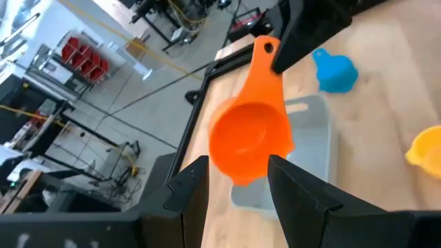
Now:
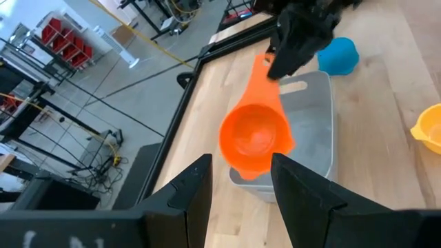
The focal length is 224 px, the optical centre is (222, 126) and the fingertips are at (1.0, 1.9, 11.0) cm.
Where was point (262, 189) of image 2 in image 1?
[266, 213]
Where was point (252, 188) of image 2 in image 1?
[256, 212]
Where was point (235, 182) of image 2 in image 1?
[238, 204]
